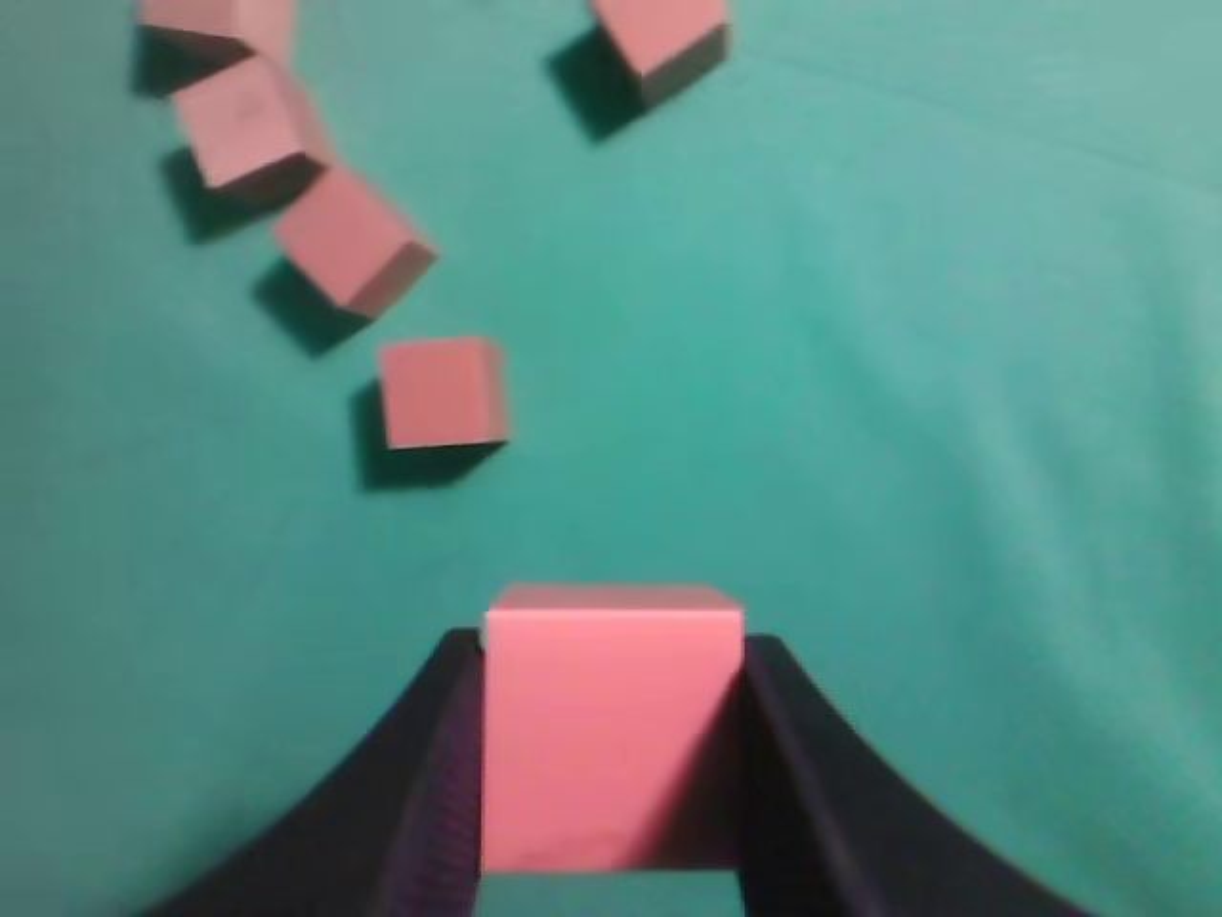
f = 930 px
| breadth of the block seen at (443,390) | 36 millimeters |
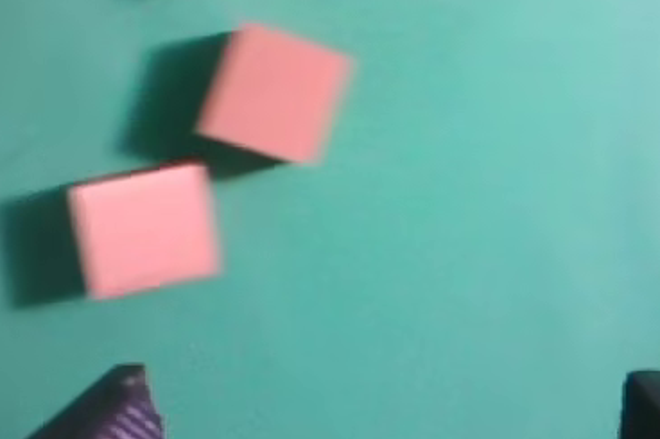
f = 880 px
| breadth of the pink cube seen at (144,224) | 34 millimeters |
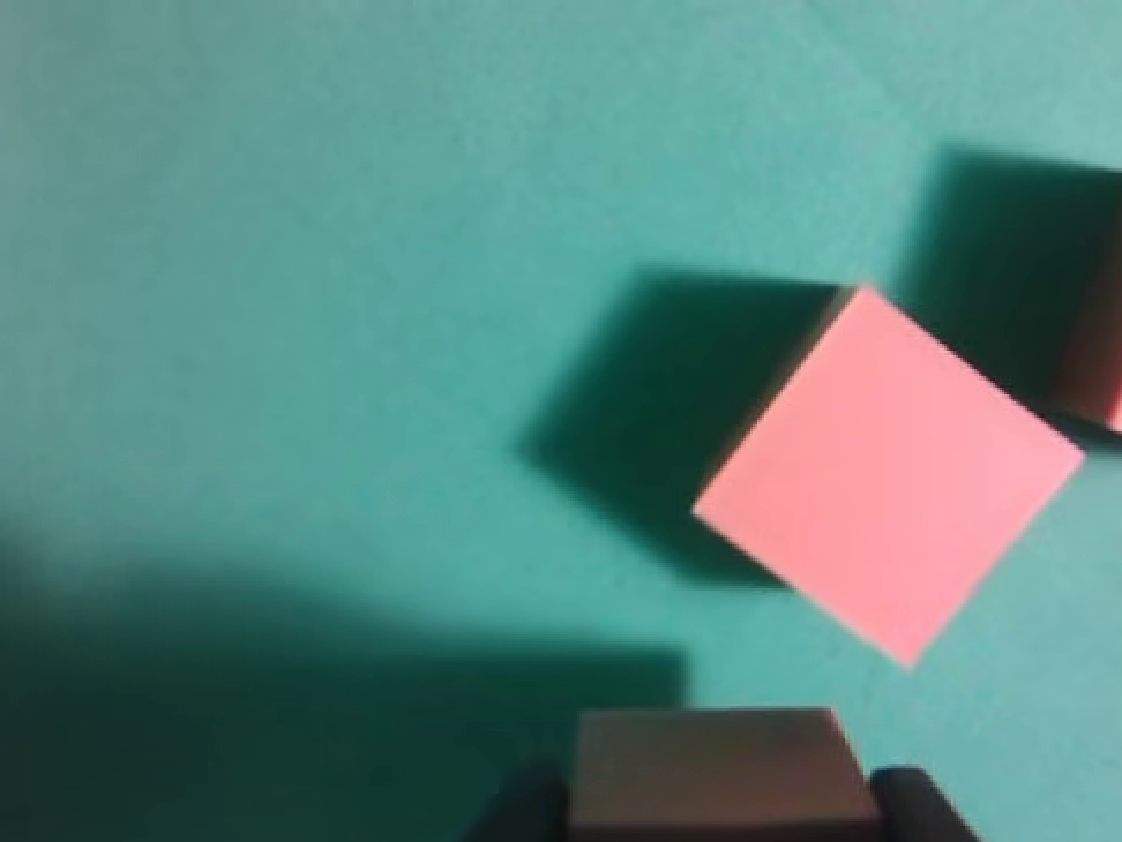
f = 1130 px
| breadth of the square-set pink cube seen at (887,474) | 31 millimeters |
